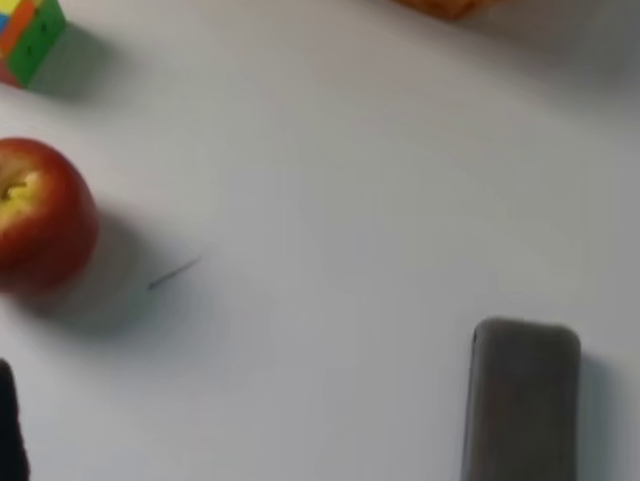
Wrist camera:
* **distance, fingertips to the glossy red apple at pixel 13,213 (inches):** 14
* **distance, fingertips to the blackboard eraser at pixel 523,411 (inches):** 14
